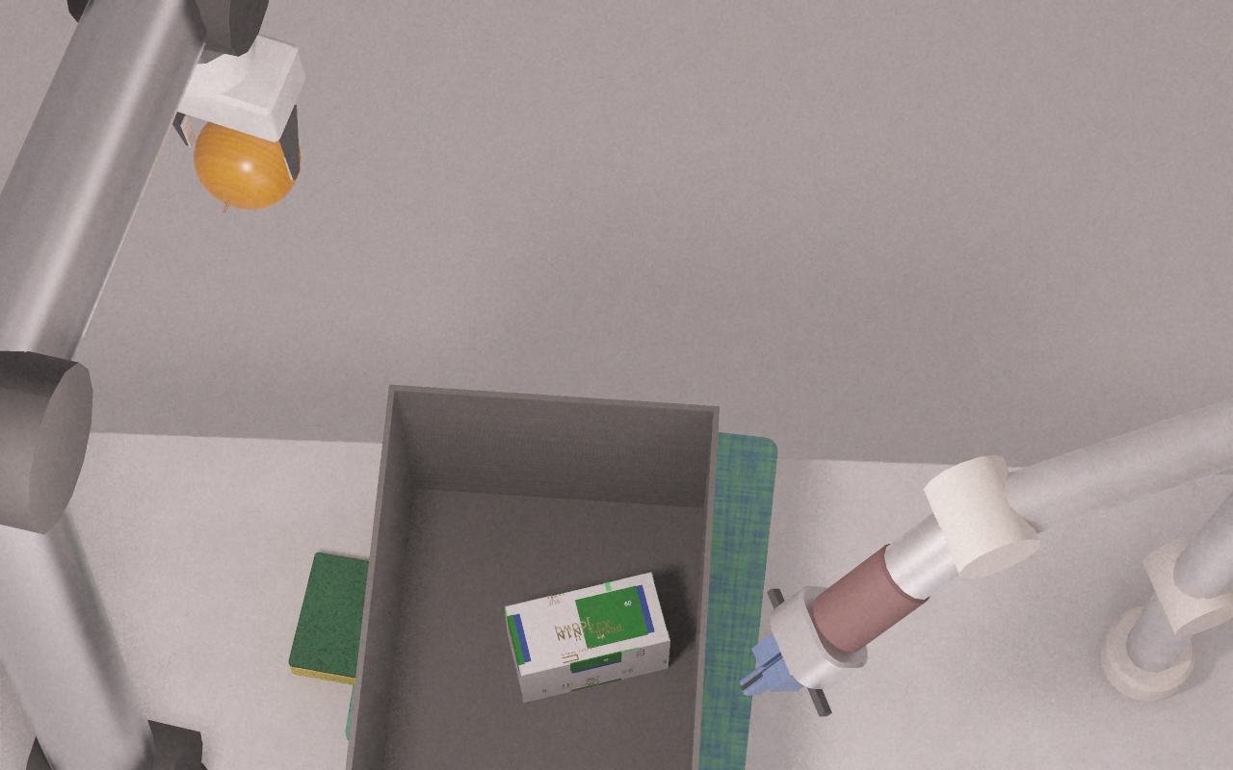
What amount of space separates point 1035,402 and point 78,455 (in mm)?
1706

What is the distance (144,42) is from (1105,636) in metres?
1.005

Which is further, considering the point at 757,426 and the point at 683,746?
the point at 757,426

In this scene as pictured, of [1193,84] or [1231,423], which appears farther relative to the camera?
[1193,84]

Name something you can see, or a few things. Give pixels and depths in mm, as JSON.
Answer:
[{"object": "box", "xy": [588, 636], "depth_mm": 2089}]

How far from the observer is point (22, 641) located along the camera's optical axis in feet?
5.367

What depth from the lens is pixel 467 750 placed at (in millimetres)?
2133

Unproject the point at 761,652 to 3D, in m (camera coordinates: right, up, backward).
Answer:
(0.101, -0.186, -1.793)

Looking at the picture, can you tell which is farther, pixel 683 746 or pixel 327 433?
pixel 327 433

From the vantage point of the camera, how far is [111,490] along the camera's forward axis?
7.302 feet

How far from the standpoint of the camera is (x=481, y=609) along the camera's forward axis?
7.155 ft

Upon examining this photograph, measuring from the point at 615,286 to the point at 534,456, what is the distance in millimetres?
945

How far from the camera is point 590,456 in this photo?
212.5cm

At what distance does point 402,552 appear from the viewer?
2164 mm

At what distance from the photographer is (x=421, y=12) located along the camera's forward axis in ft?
10.522

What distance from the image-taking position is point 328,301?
10.008 ft

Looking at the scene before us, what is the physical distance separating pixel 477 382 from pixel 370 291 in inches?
6.88

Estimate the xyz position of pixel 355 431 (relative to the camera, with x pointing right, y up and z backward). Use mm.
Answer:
(-302, -54, -2986)
